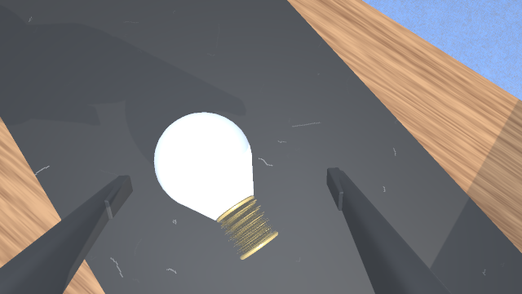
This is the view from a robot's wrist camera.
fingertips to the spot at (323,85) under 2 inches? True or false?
false
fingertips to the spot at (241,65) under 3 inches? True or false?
false
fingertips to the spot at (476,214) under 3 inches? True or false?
false
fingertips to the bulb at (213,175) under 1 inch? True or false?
true
